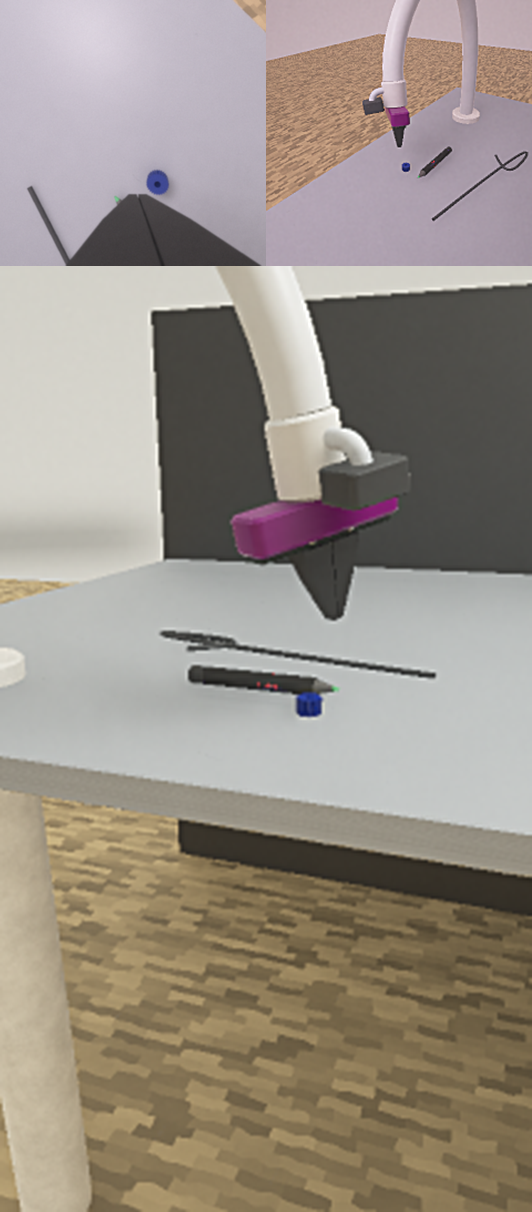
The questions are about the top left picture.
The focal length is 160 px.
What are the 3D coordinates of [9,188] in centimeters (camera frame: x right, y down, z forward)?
(-16.7, 7.5, 20.2)

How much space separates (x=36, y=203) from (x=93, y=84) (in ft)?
0.53

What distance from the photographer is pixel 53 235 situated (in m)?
0.19

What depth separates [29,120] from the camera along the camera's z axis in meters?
0.19

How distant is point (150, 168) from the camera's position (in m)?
0.17

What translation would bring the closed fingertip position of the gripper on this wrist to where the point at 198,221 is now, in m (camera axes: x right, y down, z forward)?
(0.063, 0.050, 0.077)

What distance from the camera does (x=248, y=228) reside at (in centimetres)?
16.4

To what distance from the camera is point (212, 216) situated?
0.17 metres

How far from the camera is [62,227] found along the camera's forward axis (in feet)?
0.64

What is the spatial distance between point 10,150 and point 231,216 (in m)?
0.26

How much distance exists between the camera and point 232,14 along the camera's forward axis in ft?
0.49

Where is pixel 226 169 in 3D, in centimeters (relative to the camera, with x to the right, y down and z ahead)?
(8.8, 3.4, 16.2)

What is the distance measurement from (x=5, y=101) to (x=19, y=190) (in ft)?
0.38

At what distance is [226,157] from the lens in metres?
0.16

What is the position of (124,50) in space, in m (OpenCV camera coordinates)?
(-0.010, -0.086, 0.166)

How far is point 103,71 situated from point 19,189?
186 mm

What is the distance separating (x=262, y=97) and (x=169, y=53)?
9.0 cm

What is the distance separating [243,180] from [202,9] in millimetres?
163

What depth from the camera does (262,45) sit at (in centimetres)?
14.9
